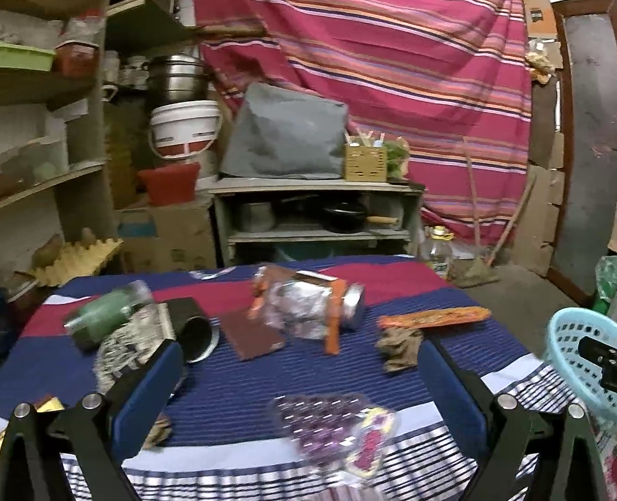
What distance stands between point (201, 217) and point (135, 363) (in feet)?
2.15

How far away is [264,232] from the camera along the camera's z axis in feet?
3.58

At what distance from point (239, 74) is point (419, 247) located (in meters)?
1.19

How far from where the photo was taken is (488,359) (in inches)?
10.55

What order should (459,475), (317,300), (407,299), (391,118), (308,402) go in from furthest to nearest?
(391,118), (407,299), (317,300), (308,402), (459,475)

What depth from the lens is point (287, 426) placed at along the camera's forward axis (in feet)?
0.69

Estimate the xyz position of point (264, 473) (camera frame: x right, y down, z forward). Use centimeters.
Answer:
(-3.3, 17.4, 17.4)

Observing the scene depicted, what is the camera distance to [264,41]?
3.433 ft

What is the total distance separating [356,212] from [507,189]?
1141 mm

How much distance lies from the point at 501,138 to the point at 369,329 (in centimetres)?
161.9

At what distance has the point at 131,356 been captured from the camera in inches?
9.11

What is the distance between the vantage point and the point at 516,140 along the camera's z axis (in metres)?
1.30

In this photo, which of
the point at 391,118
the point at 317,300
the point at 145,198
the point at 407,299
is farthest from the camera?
the point at 391,118

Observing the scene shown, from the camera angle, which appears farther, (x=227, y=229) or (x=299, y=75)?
(x=299, y=75)

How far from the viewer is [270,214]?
1.09 m

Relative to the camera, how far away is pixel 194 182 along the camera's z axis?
3.076ft

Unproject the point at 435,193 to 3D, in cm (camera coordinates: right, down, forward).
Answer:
(67.7, -30.8, 141.0)

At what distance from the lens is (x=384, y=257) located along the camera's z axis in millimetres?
507

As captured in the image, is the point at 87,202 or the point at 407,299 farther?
the point at 87,202

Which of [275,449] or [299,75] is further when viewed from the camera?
[299,75]

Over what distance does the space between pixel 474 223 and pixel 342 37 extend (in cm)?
119.5

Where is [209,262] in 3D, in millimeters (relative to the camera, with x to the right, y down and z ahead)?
(-316, 36, 882)

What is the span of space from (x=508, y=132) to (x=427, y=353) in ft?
5.92
